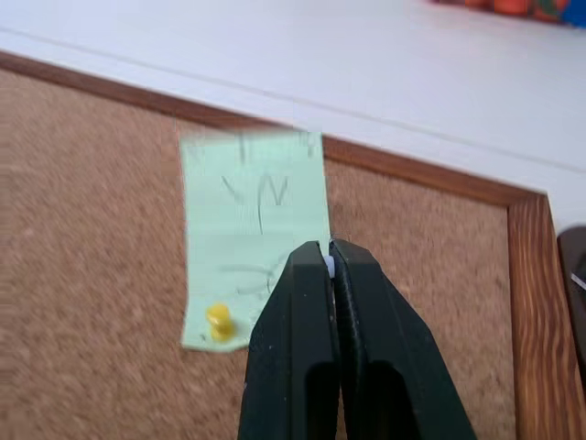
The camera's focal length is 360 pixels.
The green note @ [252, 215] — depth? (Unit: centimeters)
12.4cm.
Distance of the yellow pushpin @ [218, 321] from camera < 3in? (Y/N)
N.
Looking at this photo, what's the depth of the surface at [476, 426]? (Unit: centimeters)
10.0cm.
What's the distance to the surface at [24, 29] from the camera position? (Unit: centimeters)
31.2cm.
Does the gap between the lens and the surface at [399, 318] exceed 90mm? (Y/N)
N.
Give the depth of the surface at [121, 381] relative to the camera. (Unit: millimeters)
103mm.
